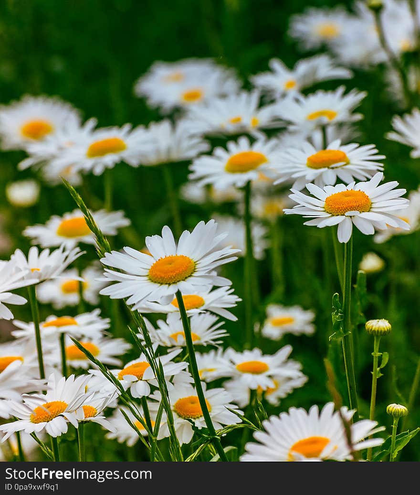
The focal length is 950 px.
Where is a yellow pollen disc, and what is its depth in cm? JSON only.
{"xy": [347, 202], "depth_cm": 38.1}
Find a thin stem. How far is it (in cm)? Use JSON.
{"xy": [348, 328], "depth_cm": 38.5}
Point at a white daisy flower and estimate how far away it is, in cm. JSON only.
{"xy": [310, 436], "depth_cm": 33.1}
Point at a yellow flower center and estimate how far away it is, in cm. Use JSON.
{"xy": [172, 269], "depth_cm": 37.2}
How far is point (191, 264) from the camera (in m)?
0.376
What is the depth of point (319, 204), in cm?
38.8
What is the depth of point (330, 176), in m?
0.449
